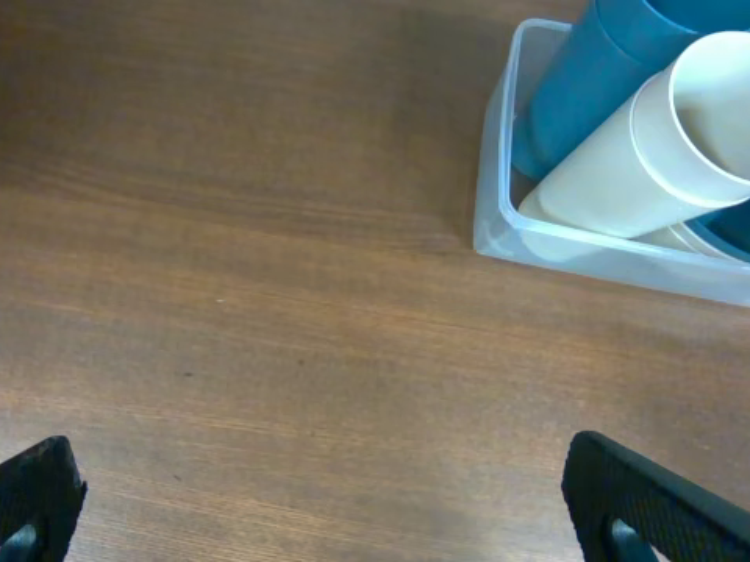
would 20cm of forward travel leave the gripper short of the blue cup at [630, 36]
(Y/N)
Y

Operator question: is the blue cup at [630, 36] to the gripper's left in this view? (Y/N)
N

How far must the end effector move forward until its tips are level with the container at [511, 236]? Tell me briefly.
29.6cm more.

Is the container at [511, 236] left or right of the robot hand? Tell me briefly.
Should be right.

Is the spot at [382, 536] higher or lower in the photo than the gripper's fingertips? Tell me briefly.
In the photo, the spot at [382, 536] appears lower than the gripper's fingertips.

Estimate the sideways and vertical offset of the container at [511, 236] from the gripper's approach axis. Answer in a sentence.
Shift 14.2cm right and 6.8cm down.

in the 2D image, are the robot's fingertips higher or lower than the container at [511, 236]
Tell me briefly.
In the 2D image, the robot's fingertips appear lower than the container at [511, 236].

